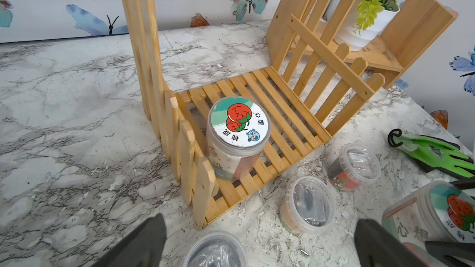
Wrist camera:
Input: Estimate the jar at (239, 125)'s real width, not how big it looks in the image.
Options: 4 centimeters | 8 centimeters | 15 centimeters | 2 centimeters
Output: 8 centimeters
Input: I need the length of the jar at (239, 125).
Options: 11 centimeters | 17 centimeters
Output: 11 centimeters
